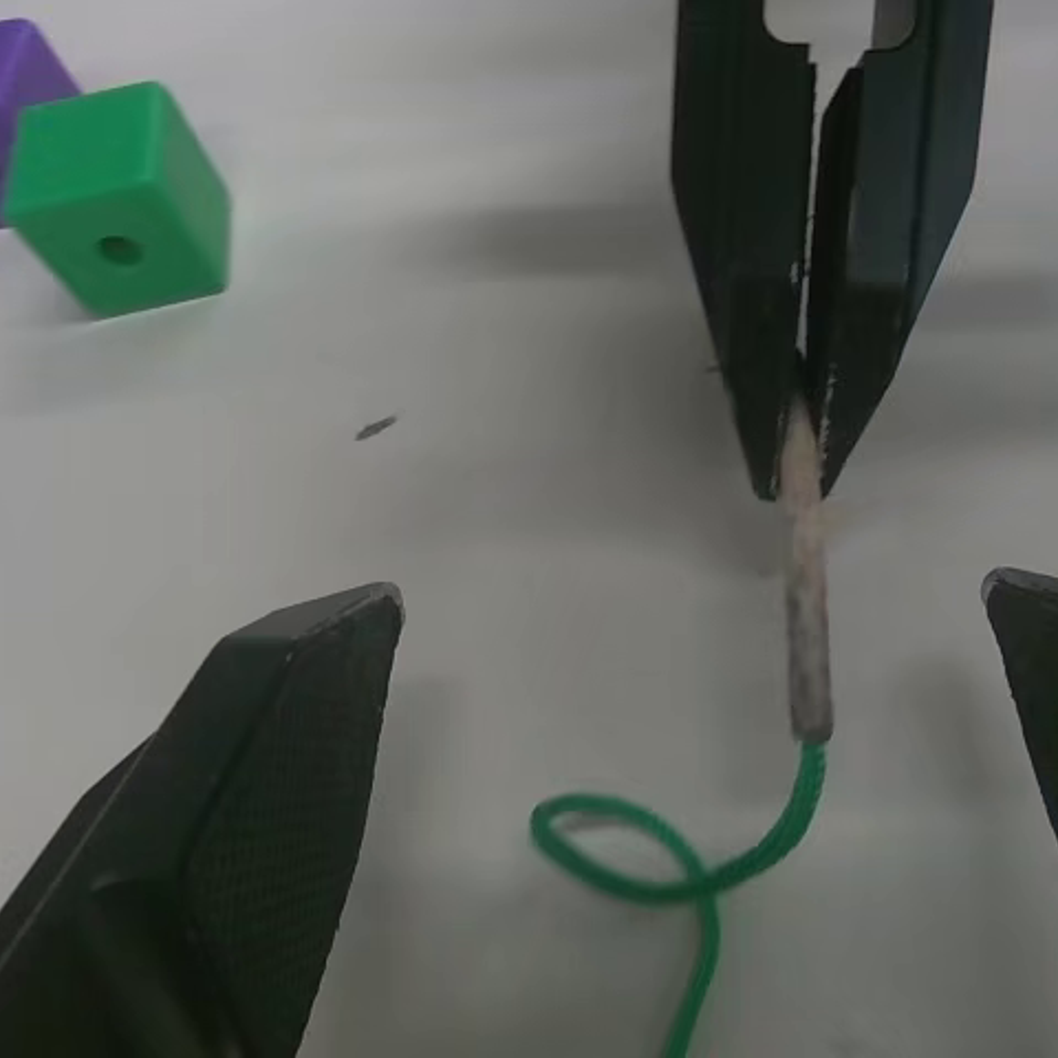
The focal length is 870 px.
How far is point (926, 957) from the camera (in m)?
0.10
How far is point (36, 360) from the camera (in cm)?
17.1
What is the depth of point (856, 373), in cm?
10.3
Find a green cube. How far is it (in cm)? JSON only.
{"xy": [120, 195], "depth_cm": 15.1}
